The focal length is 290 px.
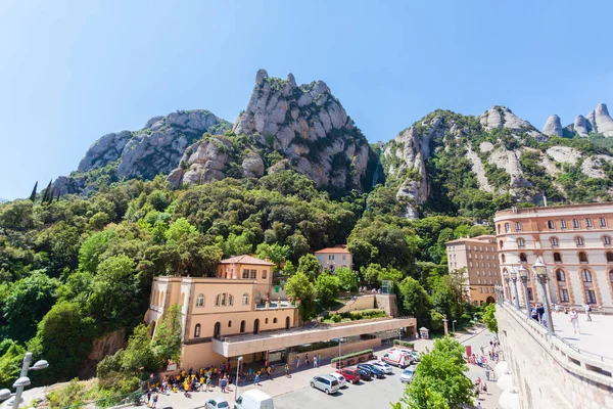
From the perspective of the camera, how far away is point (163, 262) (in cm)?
3572

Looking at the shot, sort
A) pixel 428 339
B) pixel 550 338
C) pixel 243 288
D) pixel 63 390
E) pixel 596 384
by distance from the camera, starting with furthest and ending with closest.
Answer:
pixel 428 339
pixel 243 288
pixel 63 390
pixel 550 338
pixel 596 384

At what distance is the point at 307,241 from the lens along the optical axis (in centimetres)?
5747

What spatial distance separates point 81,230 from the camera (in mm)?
52688

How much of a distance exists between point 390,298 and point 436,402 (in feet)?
117

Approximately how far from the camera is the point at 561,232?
3666 centimetres

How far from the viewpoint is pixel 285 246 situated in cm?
5275

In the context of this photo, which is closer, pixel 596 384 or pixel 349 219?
pixel 596 384

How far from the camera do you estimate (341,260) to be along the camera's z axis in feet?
185

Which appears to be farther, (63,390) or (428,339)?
(428,339)

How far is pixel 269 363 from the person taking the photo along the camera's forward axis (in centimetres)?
3020

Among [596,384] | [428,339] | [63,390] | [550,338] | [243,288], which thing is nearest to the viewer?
[596,384]

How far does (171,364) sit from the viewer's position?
25.2 metres

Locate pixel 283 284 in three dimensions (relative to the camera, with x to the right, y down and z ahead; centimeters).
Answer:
(-341, 1191, 4366)

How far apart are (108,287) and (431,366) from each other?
109 ft

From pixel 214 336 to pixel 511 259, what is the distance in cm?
3896

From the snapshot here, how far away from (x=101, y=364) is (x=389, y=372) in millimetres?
26163

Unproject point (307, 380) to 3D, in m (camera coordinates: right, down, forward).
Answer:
(0.05, 15.91, 26.55)

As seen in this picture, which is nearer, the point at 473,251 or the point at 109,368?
the point at 109,368

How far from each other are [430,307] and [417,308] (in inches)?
185

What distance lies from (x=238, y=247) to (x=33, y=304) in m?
26.1

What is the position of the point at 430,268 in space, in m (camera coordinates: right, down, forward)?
(29.94, 15.40, 70.94)

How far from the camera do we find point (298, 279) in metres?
36.8
